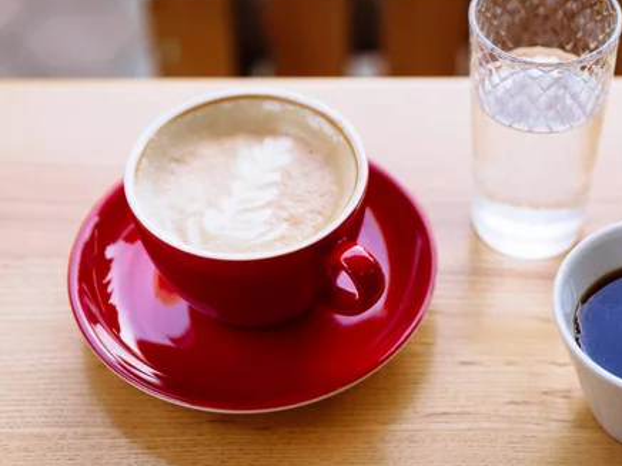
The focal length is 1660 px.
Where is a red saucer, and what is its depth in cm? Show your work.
Pixel: (246, 354)
Edge pixels: (77, 322), (428, 302)
Size in pixels = √((428 - 77)² + (322 - 302)²) = 352 px
True size ≈ 14.2 cm
Distance from the camera = focal length × true size / size in pixels = 1660 × 14.2 / 352 = 67.0 cm
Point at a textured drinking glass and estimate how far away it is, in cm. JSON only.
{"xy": [538, 104], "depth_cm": 69.2}
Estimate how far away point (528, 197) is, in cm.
71.1
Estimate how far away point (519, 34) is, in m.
0.725
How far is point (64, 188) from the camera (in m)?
0.747
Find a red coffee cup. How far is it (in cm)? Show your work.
Pixel: (273, 270)
Edge pixels: (127, 198), (384, 281)
Size in pixels = √((384 - 127)² + (281 - 198)²) = 270 px
True size ≈ 10.4 cm
Distance from the camera = focal length × true size / size in pixels = 1660 × 10.4 / 270 = 63.9 cm
